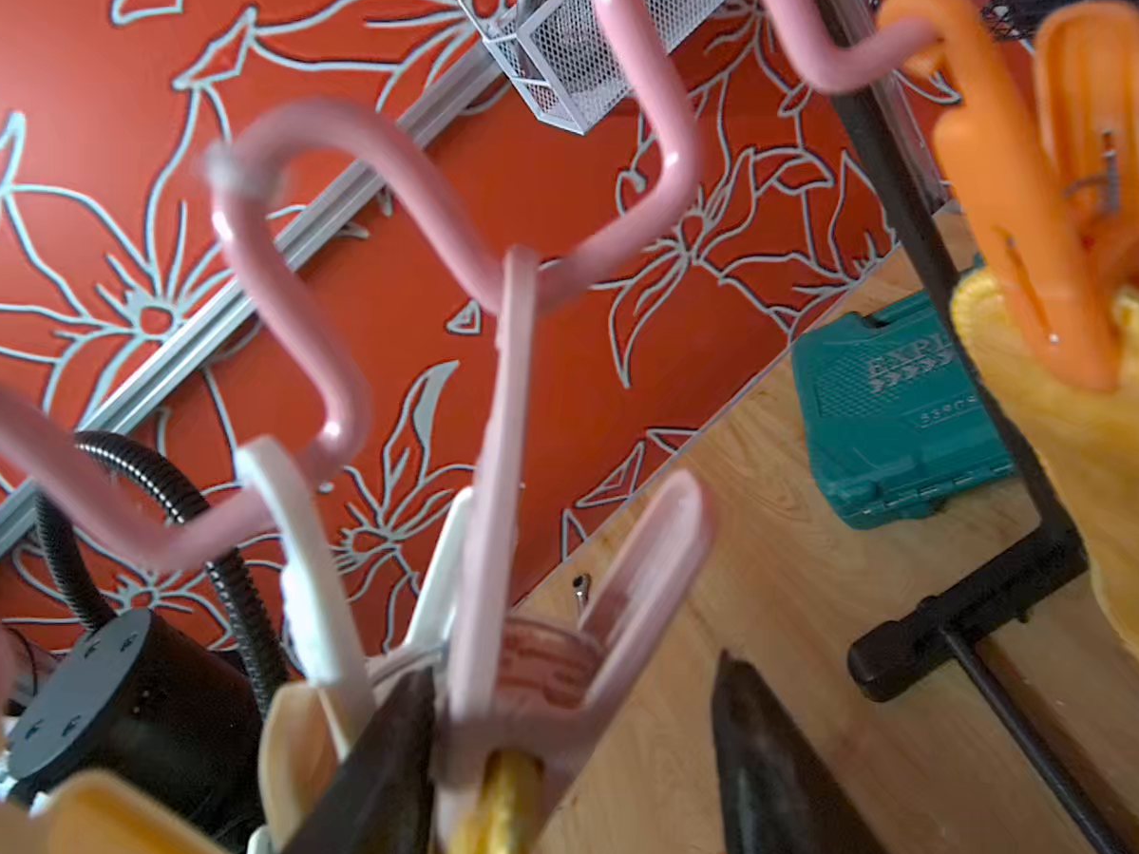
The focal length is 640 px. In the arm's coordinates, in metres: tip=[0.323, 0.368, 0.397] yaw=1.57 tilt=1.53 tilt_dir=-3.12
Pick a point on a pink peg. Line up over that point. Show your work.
Pink peg: pixel (645, 568)
Where the gripper would land: (615, 731)
Gap right in the image ≈ 0.013 m
Gap up in the image ≈ 0.016 m
Image right, in the arm's axes = (cos(yaw), sin(yaw)) = (cos(1.57), sin(1.57)) = (0.001, 1.000)
Image up, in the arm's axes = (-sin(yaw), cos(yaw)) = (-1.000, 0.001)
Move = gap right * image right + gap up * image up = 0.013 * (0.001, 1.000) + 0.016 * (-1.000, 0.001) = (-0.016, 0.013) m
Goal = tip + move = (0.323, 0.368) + (-0.016, 0.013) = (0.307, 0.381) m
Distance to move = sqrt((-0.016)^2 + 0.013^2) = 0.021 m
Lined up before moving (within 0.02 m)? 0.021 >= 0.02, so no
